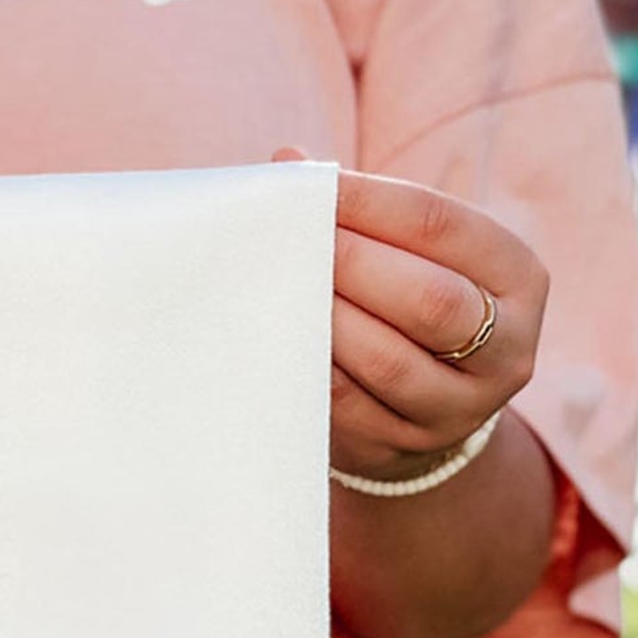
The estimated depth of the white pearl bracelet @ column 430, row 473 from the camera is 1.4 m.
